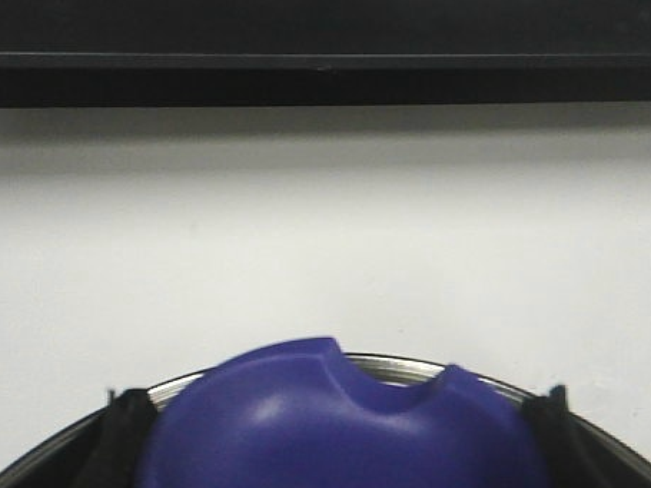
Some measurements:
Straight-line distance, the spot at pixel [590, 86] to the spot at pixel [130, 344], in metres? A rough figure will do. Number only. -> 0.28
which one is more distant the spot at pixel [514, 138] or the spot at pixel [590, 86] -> spot at pixel [514, 138]
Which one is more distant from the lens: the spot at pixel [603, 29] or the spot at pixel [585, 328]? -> spot at pixel [585, 328]
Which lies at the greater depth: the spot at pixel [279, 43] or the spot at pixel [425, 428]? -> spot at pixel [279, 43]
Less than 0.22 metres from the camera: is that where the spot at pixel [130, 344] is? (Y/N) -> N
